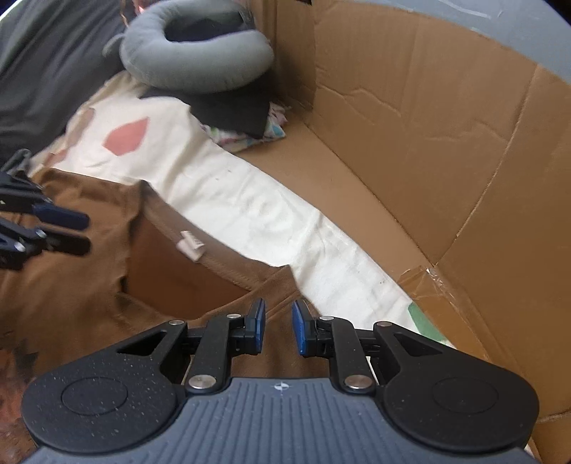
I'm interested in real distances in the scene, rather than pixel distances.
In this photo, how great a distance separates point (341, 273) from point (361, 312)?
0.038 m

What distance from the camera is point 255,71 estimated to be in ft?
1.078

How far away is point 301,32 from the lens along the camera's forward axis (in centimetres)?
30.3

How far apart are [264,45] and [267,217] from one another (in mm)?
283

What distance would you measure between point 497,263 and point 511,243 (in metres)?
0.024

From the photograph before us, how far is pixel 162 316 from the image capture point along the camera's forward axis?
189mm

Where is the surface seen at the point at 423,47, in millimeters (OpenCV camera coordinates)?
(124, -175, 167)

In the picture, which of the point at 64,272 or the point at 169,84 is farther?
the point at 169,84

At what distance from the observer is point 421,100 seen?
0.651 feet

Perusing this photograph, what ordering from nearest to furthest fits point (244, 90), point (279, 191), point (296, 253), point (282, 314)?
point (282, 314)
point (296, 253)
point (279, 191)
point (244, 90)

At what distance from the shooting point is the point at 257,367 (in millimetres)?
152

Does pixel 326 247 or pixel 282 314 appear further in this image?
pixel 326 247

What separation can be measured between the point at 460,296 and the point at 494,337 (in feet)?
0.179

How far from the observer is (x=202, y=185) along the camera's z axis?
0.930ft

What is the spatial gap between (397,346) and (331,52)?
35.3cm

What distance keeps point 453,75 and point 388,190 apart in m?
0.155

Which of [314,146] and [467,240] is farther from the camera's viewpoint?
[314,146]

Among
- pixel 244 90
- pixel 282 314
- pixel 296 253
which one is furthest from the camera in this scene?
pixel 244 90

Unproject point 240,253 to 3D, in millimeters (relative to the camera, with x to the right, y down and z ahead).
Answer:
(-40, 11, 231)

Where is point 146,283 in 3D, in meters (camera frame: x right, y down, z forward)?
(-0.122, 0.037, 0.206)

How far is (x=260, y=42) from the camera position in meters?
0.321

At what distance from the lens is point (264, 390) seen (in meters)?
0.052

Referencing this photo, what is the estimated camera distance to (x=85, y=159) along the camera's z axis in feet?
0.975
